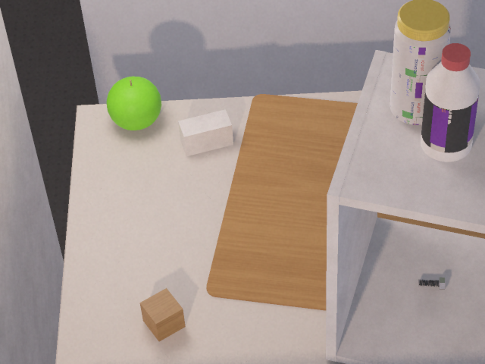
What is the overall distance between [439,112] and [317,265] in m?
0.439

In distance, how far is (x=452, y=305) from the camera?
1.670 m

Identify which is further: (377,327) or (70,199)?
(70,199)

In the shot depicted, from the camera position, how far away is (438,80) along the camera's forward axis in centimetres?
134.3

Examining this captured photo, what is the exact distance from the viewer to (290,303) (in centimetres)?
170.1

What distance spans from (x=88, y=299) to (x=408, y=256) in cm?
44.4

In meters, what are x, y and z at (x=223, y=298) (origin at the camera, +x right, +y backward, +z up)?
(-0.026, -1.715, -0.159)

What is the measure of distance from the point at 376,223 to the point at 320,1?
54.1cm

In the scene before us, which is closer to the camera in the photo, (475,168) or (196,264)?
(475,168)

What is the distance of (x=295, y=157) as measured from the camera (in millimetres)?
1876

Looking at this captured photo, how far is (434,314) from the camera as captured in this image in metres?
1.663

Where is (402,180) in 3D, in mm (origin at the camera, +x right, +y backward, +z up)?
(178, -1400, 2)

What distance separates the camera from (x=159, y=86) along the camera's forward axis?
2.304 m

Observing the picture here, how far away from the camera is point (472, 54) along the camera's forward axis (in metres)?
2.266

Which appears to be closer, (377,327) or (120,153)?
(377,327)

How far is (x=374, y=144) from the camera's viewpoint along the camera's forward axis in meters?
1.437

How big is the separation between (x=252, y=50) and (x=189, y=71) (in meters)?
0.125
